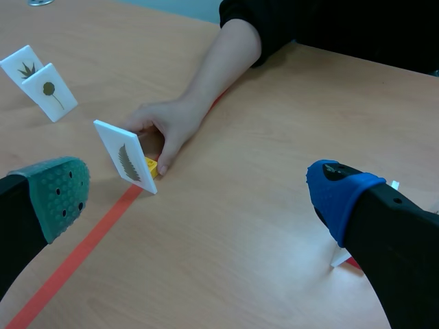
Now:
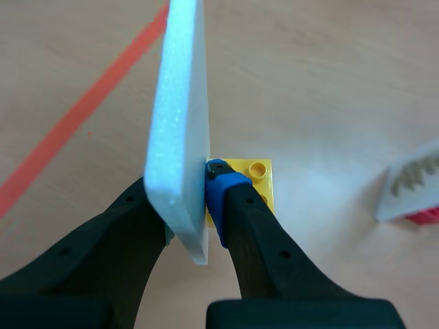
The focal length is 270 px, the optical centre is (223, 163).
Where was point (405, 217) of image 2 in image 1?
[355, 265]
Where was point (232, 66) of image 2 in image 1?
[235, 157]
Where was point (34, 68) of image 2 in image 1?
[107, 160]
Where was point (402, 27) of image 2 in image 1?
[361, 125]
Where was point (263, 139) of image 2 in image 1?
[255, 208]
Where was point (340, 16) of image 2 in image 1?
[315, 118]
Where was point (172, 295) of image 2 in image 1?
[189, 313]
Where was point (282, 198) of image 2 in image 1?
[266, 250]
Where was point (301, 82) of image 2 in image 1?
[284, 168]
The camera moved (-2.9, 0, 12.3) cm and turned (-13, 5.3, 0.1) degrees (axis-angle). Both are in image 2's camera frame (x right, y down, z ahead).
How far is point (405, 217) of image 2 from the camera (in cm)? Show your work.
In image 1: (355, 265)
Lens distortion: small
Without the rotation = (355, 265) rotated by (13, -5.3, -0.1) degrees = (319, 197)
Shift in x = 319 - 405 = -86 px
Pixels from centre = 319 - 223 = 96 px
Depth = (focal length * move right - pixels from centre * move ahead) / shift = (270 * (-2.9) - 96 * 12.3) / (-86) = (-783 - 1180.8) / (-86) = -1963.8 / (-86) = 22.8 cm
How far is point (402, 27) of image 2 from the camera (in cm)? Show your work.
In image 1: (361, 125)
Lens distortion: small
Without the rotation = (361, 125) rotated by (13, -5.3, -0.1) degrees = (338, 62)
Shift in x = 338 - 402 = -64 px
Pixels from centre = 338 - 223 = 115 px
Depth = (focal length * move right - pixels from centre * move ahead) / shift = (270 * (-2.9) - 115 * 12.3) / (-64) = (-783 - 1414.5) / (-64) = -2197.5 / (-64) = 34.3 cm
